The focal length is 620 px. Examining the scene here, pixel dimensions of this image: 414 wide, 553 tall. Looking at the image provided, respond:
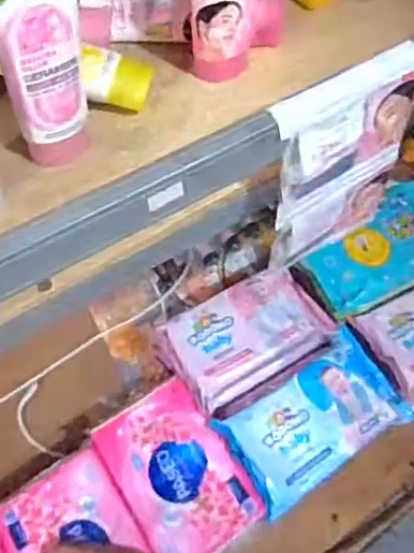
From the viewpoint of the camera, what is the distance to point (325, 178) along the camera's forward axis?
0.393 metres

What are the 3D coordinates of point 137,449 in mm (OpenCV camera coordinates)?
(-70, 168, 655)

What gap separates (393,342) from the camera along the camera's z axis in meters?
0.690

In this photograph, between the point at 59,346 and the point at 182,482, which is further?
the point at 59,346

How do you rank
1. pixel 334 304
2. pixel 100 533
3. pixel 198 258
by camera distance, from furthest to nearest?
pixel 198 258 → pixel 334 304 → pixel 100 533

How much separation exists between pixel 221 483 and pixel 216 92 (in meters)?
0.385

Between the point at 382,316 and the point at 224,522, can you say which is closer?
the point at 224,522

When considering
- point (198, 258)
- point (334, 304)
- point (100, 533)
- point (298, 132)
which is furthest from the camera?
point (198, 258)

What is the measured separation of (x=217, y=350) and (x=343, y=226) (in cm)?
25.4

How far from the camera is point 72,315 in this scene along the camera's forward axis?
2.823ft

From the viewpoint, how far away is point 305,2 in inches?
18.75

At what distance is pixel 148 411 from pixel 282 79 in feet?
1.246

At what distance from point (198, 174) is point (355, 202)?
164mm

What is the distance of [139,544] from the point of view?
0.618m

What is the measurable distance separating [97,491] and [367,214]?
37.6 cm

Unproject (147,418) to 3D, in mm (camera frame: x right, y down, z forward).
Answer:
(-62, 142, 669)

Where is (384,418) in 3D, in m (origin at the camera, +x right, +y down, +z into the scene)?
(0.180, 0.139, 0.664)

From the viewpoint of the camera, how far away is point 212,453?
2.134 ft

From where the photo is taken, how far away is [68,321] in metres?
0.859

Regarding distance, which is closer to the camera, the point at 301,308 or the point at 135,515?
the point at 135,515

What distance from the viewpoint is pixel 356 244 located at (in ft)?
2.315

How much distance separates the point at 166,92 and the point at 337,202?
14.7 cm

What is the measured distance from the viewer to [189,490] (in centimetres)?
63.9
